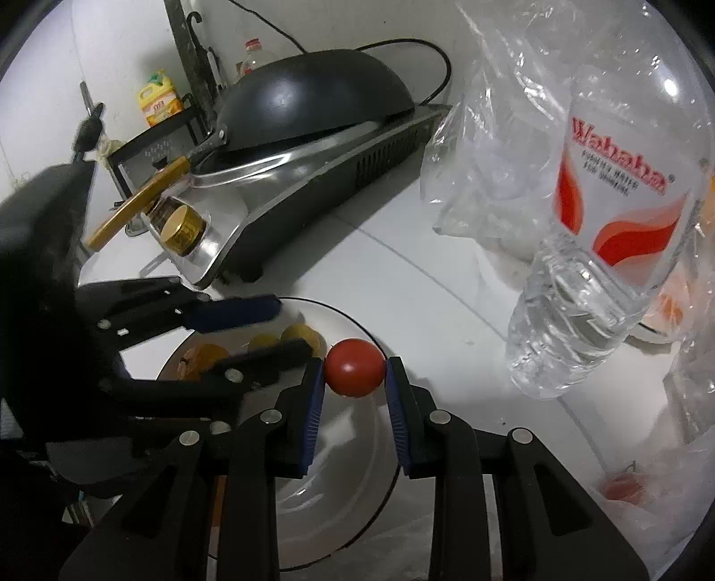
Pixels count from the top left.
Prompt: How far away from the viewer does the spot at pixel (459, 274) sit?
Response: The spot at pixel (459, 274) sits about 0.216 m away.

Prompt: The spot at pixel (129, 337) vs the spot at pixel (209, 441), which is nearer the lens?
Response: The spot at pixel (209, 441) is closest.

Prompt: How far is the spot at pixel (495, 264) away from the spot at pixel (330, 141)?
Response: Roughly 0.194 m.

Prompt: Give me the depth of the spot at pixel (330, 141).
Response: Roughly 0.240 m from the viewpoint.

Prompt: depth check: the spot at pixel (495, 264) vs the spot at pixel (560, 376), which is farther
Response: The spot at pixel (495, 264) is further.

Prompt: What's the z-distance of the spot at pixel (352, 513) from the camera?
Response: The spot at pixel (352, 513) sits about 0.100 m away.

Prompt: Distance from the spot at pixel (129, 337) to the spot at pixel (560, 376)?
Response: approx 0.233 m

